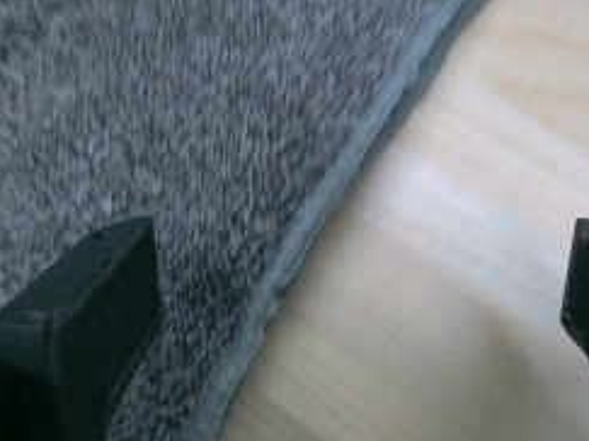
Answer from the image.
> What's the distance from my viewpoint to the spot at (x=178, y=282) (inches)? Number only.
4.5
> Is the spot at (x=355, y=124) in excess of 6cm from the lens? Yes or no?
Yes
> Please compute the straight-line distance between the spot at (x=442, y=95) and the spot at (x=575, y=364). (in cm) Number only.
7.3
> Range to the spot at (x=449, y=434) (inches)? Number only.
4.1
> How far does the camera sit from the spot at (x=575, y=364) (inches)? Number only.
4.3
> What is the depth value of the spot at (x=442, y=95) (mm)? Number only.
138
